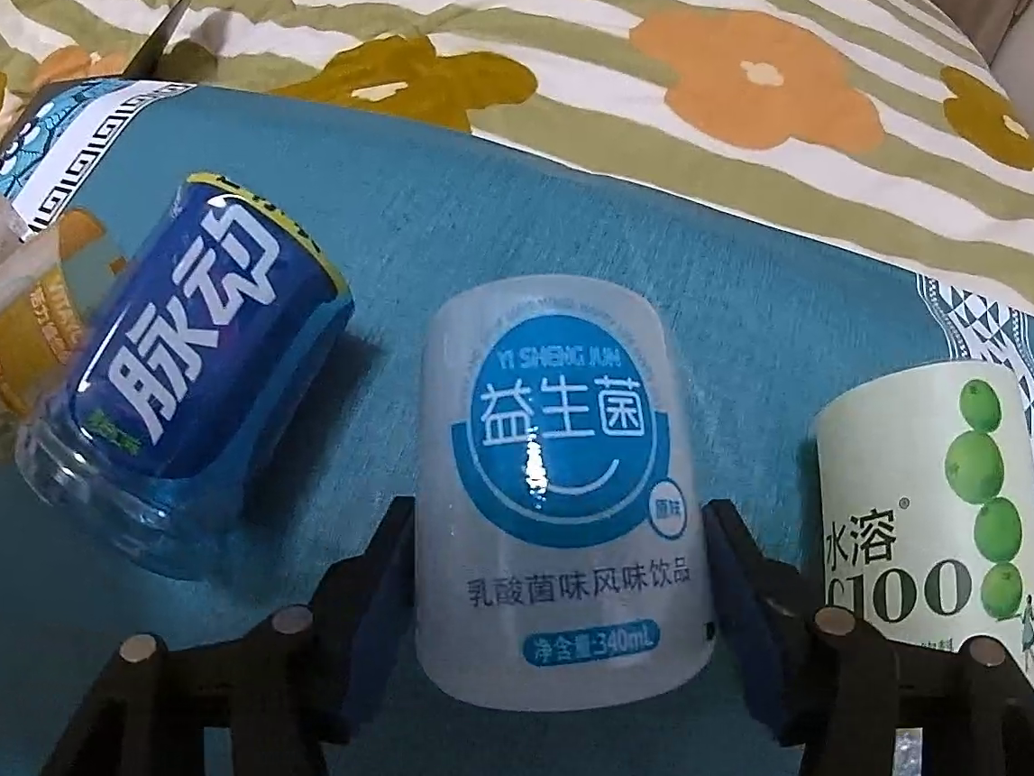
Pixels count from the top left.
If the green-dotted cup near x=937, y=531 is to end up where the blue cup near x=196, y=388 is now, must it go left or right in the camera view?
left
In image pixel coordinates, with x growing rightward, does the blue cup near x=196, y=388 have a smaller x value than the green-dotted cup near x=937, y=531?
yes
